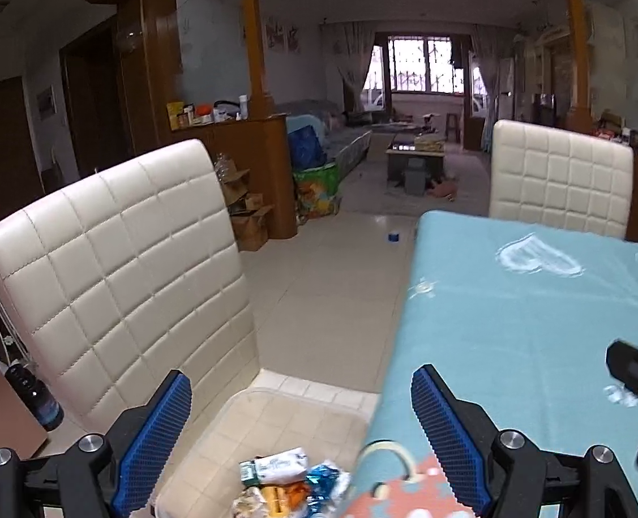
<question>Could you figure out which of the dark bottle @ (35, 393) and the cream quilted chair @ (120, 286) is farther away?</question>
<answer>dark bottle</answer>
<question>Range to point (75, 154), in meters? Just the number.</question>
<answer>2.682</answer>
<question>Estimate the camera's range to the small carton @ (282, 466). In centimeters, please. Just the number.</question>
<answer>45.0</answer>
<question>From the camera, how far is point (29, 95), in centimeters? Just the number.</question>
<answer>254.6</answer>
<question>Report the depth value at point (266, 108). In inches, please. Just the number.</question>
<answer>84.7</answer>
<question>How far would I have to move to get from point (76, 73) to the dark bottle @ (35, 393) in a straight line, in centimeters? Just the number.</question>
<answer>295.1</answer>
